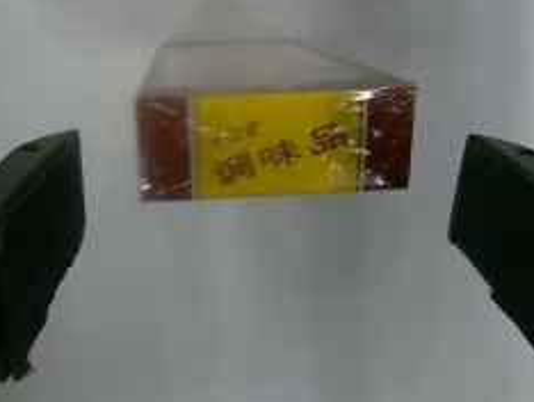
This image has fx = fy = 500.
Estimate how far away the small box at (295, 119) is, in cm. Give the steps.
Real size ≈ 5.7 cm
Edge pixels: (137, 124), (411, 116)
Size in pixels = √((411 - 137)² + (124 - 116)²) = 274 px
Distance from the camera = focal length · real size / size in pixels = 500 · 5.7 / 274 = 10.4 cm
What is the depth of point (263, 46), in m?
0.208
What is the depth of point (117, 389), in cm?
25.8
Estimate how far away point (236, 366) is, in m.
0.259
